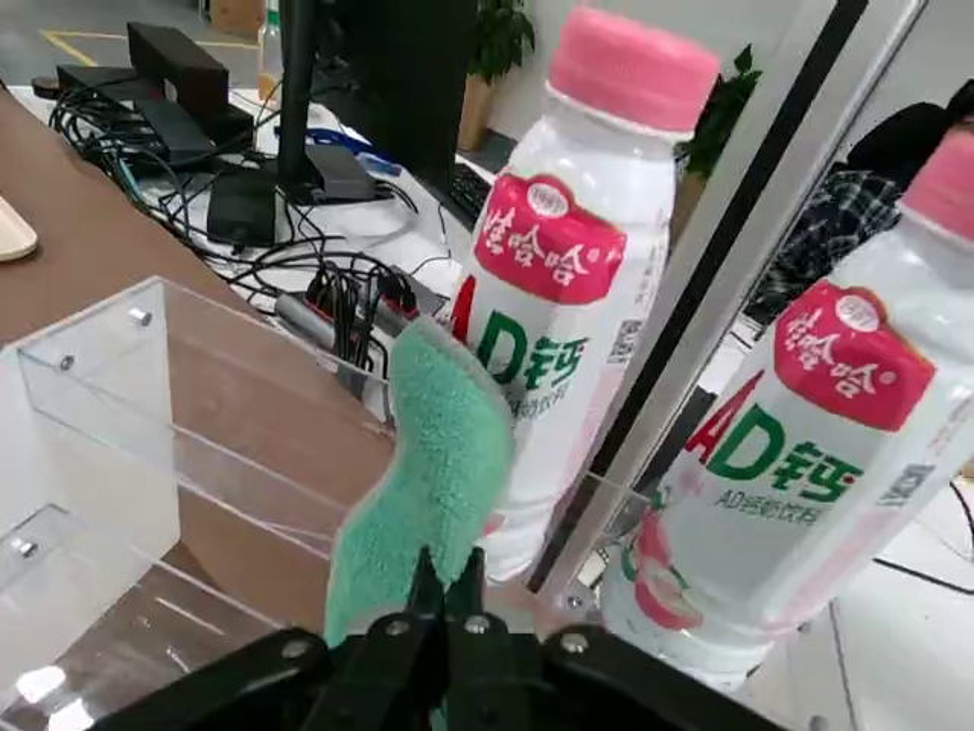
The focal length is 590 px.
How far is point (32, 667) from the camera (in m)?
0.32
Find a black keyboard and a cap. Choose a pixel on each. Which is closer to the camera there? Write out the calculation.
Black keyboard: pixel (467, 191), depth ≈ 105.0 cm
Cap: pixel (627, 69), depth ≈ 13.1 cm
Compare the depths: 13.1 < 105.0
Answer: cap
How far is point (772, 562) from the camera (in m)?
0.17
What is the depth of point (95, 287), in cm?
60.2
